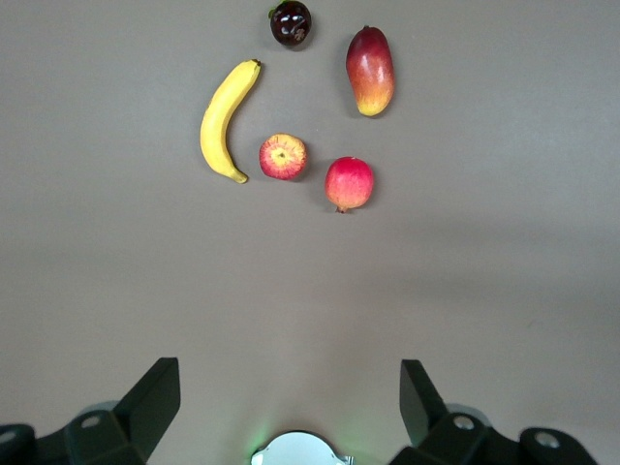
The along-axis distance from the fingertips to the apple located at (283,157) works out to 0.411 m.
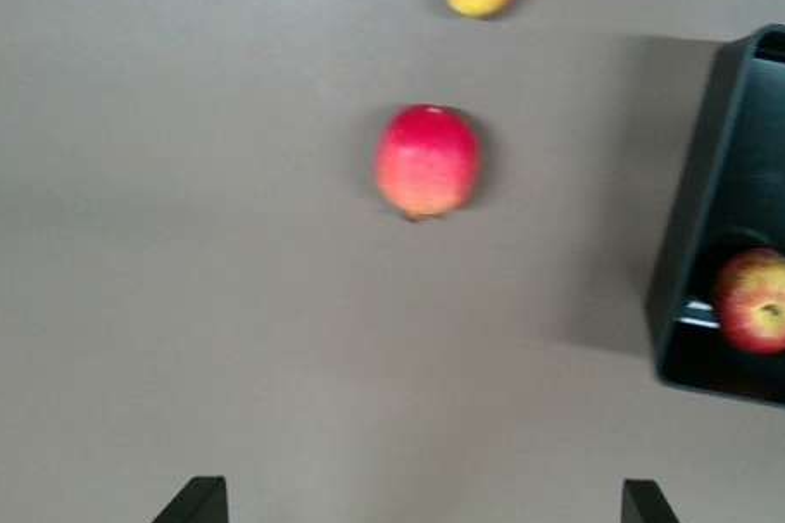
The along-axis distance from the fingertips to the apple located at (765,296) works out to 0.313 m.
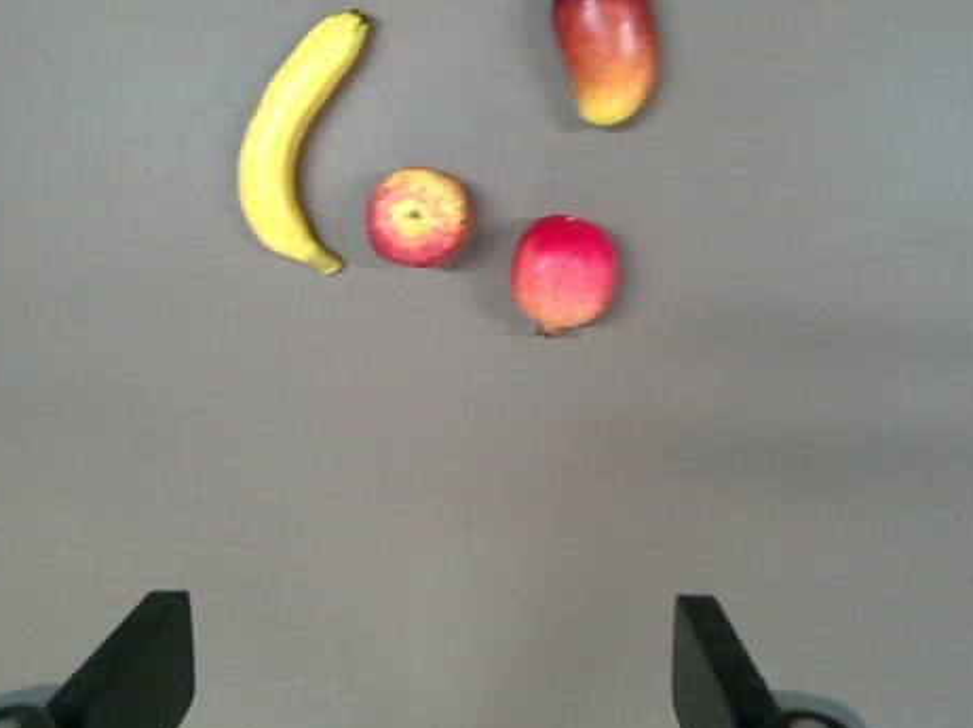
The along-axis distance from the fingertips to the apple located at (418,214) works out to 0.407 m.
